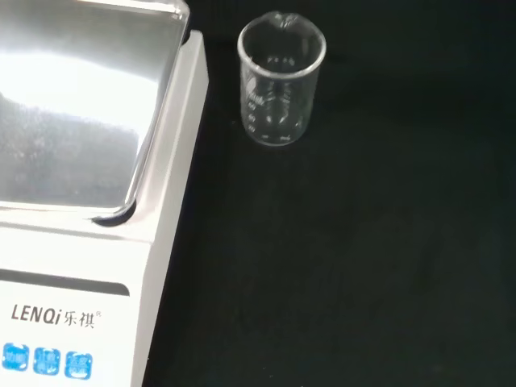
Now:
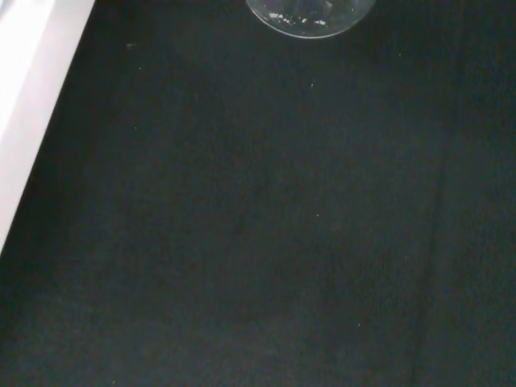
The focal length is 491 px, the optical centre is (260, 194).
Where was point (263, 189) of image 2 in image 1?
[353, 206]
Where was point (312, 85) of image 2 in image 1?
[376, 124]
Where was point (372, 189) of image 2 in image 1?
[445, 194]
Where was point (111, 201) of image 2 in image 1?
[238, 229]
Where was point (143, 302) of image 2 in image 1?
[275, 302]
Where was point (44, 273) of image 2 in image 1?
[198, 288]
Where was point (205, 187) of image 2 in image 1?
[308, 210]
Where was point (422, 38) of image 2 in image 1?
[457, 77]
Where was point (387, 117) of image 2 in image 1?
[443, 138]
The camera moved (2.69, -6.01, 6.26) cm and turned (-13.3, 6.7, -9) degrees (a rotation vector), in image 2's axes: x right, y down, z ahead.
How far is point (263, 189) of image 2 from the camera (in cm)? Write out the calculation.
Match in image 1: (353, 206)
Lens distortion: small
Corrected for the turn = (353, 206) rotated by (13.3, -6.7, 9) degrees = (302, 102)
Shift in y = 102 − 189 = -87 px
Pixels from centre = 102 − 194 = -92 px
Depth = (focal length × move down − pixels from centre × move ahead) / shift = (491 × (-6.01) − (-92) × 6.26) / (-87) = (-2950.91 − (-575.92)) / (-87) = -2374.99 / (-87) = 27.3 cm
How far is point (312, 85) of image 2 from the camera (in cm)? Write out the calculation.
Match in image 1: (376, 124)
Lens distortion: small
Corrected for the turn = (376, 124) rotated by (13.3, -6.7, 9) degrees = (341, 21)
Shift in y = 21 − 85 = -64 px
Pixels from centre = 21 − 194 = -173 px
Depth = (focal length × move down − pixels from centre × move ahead) / shift = (491 × (-6.01) − (-173) × 6.26) / (-64) = (-2950.91 − (-1082.98)) / (-64) = -1867.93 / (-64) = 29.2 cm
